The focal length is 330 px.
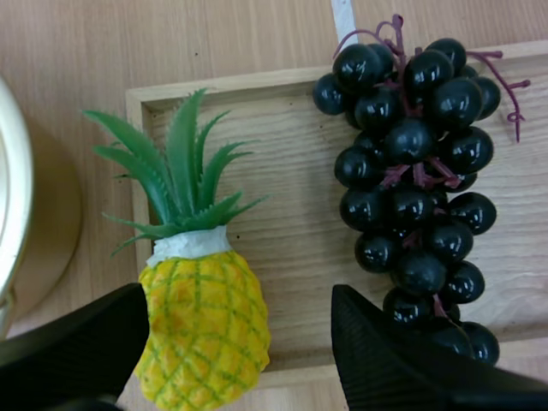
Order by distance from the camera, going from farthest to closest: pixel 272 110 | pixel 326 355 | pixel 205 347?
pixel 272 110 → pixel 326 355 → pixel 205 347

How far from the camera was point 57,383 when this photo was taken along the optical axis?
0.231 feet

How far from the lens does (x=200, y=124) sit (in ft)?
0.625

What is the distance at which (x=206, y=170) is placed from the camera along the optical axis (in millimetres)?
142

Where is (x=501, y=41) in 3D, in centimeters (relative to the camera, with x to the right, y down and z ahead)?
(13.7, -10.3, 20.2)

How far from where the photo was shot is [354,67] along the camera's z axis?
143 millimetres

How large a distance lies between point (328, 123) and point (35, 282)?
0.560 feet

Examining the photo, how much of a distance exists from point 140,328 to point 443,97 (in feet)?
0.475

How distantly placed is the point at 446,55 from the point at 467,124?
34 mm

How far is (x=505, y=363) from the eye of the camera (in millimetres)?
181

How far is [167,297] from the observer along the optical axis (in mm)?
126

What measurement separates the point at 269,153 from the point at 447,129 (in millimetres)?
91

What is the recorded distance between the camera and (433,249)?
0.143 m

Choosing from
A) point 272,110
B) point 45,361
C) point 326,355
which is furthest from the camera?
point 272,110

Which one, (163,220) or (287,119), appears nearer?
(163,220)

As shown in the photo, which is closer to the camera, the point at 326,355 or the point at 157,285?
the point at 157,285

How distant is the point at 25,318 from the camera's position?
189 millimetres

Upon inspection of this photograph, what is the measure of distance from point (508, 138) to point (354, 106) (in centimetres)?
9.7

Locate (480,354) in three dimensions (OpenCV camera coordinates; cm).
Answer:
(8.7, 6.3, 14.2)

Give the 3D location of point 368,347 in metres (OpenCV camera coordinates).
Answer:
(0.022, 0.034, 0.082)

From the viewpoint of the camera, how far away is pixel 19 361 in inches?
2.42

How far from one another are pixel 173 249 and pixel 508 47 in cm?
20.0

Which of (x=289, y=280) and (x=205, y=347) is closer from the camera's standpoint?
(x=205, y=347)
